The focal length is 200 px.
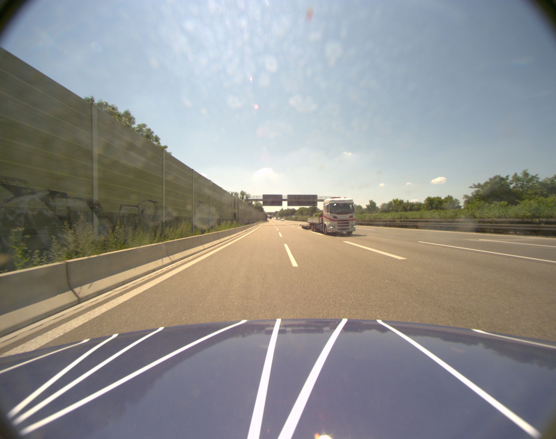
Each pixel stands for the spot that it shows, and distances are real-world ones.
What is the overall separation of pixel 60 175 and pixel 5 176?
3.78 feet

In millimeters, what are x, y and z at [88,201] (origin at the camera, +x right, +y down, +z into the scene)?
(-6173, -653, 6331)

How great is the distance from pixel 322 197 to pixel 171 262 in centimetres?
5557

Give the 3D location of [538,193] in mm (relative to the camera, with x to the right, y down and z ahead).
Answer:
(37687, -4032, 28418)

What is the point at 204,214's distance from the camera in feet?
55.7

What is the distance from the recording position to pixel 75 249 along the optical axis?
4.92 metres

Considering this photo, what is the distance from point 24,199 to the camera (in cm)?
472

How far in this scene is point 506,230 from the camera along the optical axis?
49.3ft

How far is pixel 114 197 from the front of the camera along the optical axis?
24.3 ft

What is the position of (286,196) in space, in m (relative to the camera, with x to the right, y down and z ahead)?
(2.24, -7.67, 58.71)

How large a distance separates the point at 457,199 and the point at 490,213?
115ft

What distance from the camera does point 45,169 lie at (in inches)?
203

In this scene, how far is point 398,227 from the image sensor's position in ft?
85.7

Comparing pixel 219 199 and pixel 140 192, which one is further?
pixel 219 199

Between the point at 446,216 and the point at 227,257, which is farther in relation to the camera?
the point at 446,216

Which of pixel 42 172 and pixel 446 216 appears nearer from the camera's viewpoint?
pixel 42 172

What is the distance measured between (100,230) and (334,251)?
934 centimetres

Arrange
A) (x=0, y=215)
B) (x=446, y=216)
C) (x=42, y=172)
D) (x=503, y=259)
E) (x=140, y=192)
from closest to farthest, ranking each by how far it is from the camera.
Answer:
(x=0, y=215), (x=42, y=172), (x=503, y=259), (x=140, y=192), (x=446, y=216)

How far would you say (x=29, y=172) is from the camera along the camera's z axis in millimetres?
4823

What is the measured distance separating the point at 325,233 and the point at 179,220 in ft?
48.1

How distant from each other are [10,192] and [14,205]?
0.28m

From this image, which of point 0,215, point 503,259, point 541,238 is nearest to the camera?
point 0,215

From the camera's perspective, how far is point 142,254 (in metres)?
6.07
